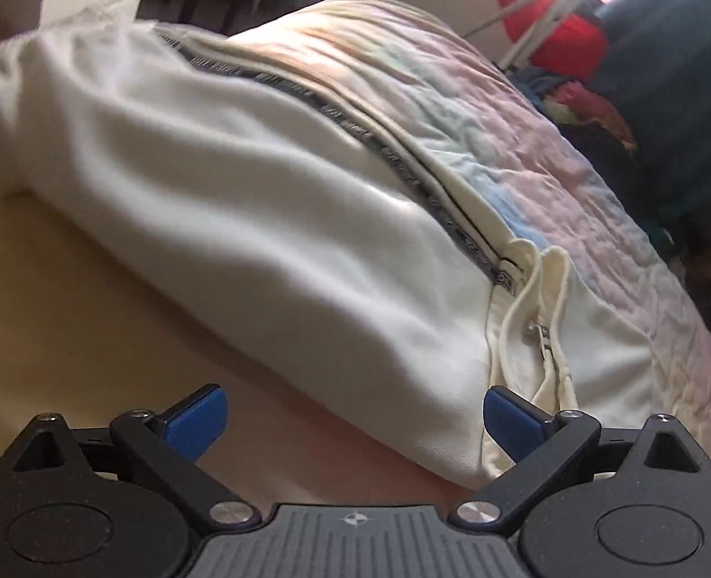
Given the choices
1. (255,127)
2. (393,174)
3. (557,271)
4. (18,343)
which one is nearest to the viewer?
(18,343)

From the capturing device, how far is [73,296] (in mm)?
191

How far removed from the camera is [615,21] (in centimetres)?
111.3

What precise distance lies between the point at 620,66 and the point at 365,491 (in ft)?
5.660

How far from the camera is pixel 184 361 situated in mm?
211

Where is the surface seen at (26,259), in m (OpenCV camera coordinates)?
(-0.184, -0.016, 0.182)

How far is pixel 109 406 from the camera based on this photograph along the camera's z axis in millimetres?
179

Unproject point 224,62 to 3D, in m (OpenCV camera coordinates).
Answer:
(-0.096, -0.166, 0.266)

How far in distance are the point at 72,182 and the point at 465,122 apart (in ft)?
1.519

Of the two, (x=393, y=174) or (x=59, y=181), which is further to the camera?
(x=393, y=174)

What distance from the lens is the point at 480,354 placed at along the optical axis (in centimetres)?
30.0

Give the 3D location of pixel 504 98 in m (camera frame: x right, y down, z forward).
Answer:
(0.244, -0.313, 0.611)

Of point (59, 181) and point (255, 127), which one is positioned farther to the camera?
point (255, 127)

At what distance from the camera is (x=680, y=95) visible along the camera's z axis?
1.189m

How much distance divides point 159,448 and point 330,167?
218mm

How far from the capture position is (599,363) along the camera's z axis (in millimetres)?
374

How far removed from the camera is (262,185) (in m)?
0.229

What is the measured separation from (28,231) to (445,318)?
278mm

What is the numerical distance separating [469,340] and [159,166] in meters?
0.236

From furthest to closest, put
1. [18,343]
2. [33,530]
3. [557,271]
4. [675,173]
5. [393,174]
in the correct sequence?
[675,173] → [557,271] → [393,174] → [18,343] → [33,530]

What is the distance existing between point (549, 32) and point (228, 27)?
46.91 inches

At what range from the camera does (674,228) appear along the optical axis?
1.232 m

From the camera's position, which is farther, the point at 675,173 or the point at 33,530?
the point at 675,173
